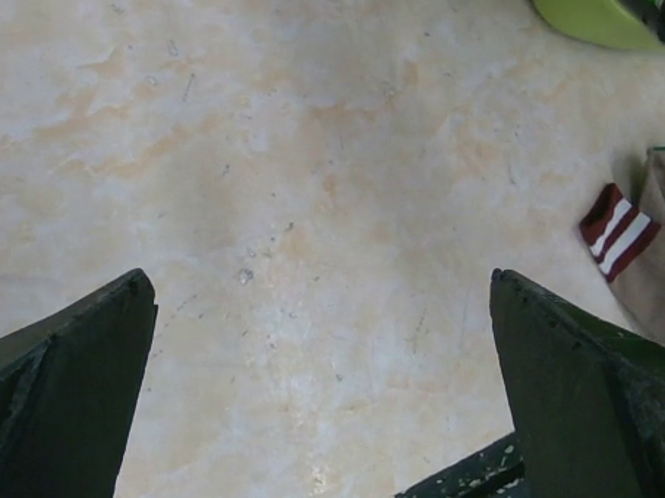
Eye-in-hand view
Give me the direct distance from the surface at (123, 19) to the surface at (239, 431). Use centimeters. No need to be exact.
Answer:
25 cm.
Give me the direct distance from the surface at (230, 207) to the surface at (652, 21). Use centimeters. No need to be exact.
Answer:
24 cm.
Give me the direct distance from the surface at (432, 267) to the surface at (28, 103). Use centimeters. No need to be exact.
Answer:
28 cm.
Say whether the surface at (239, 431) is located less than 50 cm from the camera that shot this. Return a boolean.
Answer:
True
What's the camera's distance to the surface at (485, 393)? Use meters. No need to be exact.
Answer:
0.42 m.
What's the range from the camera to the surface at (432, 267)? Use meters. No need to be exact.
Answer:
0.41 m.
